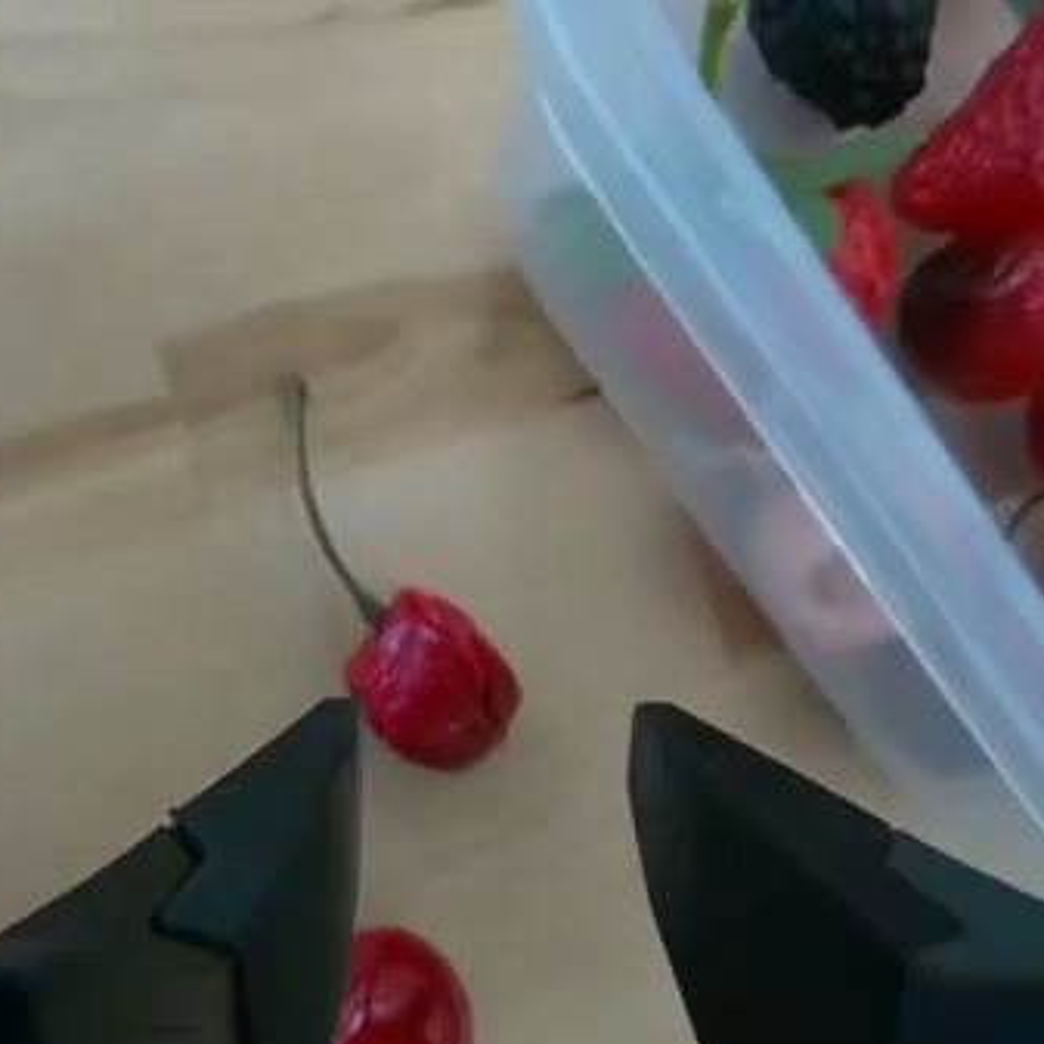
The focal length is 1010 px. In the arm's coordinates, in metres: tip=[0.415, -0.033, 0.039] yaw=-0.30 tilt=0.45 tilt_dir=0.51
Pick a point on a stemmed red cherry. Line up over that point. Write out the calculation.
Stemmed red cherry: at (432, 679)
Going straight down, the gripper lands at: (432, 710)
Offset right in the image: about 0.000 m
Offset up in the image: about 0.003 m
Image right, in the arm's axes = (cos(yaw), sin(yaw)) = (cos(-0.30), sin(-0.30)) = (0.955, -0.296)
Image up, in the arm's axes = (-sin(yaw), cos(yaw)) = (0.296, 0.955)
Move = offset right * image right + offset up * image up = 0.000 * (0.955, -0.296) + 0.003 * (0.296, 0.955) = (0.001, 0.003) m
Target = tip + move = (0.415, -0.033) + (0.001, 0.003) = (0.416, -0.030) m
Distance to move = sqrt(0.001^2 + 0.003^2) = 0.003 m
Lined up before the move (within 0.02 m)? 0.003 < 0.02, so yes
